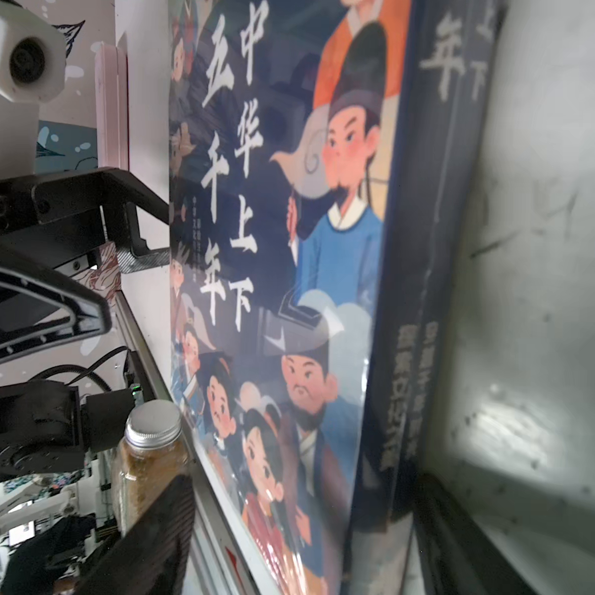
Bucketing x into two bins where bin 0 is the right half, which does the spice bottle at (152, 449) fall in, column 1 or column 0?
column 1

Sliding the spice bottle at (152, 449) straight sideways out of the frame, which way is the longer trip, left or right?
right

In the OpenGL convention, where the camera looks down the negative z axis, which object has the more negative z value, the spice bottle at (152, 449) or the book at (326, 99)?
the spice bottle

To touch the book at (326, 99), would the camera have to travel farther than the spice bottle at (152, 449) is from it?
no

